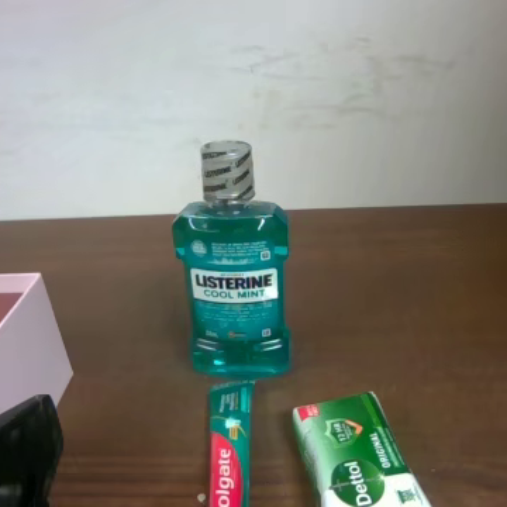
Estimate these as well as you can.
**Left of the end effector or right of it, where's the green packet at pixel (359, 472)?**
right

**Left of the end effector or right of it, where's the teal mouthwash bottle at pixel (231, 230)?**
left

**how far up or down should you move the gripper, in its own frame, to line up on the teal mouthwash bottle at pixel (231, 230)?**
40 millimetres down

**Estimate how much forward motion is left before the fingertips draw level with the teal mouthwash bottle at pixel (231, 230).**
about 205 millimetres

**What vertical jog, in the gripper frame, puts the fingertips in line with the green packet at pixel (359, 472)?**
143 millimetres down

